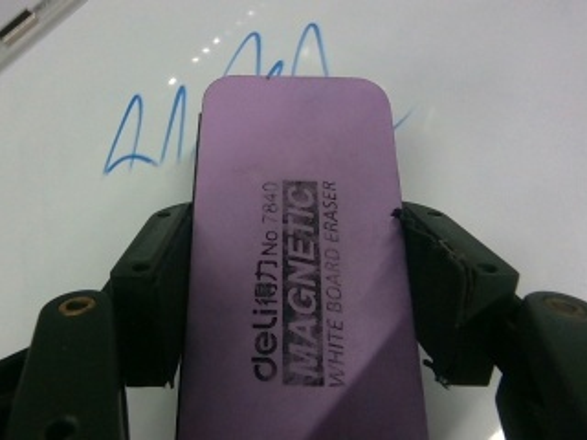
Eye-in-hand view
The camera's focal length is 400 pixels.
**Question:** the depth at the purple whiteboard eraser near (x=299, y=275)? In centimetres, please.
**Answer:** approx. 8.2 centimetres

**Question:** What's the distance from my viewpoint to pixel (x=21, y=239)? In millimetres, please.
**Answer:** approx. 134 millimetres

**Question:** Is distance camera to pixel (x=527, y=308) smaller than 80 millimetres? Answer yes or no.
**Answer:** yes

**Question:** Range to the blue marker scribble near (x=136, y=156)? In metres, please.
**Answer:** approx. 0.141 metres

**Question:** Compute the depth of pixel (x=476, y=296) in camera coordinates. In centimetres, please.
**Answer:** approx. 6.7 centimetres

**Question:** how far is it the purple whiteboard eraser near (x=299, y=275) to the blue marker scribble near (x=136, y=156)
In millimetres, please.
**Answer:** approx. 90 millimetres

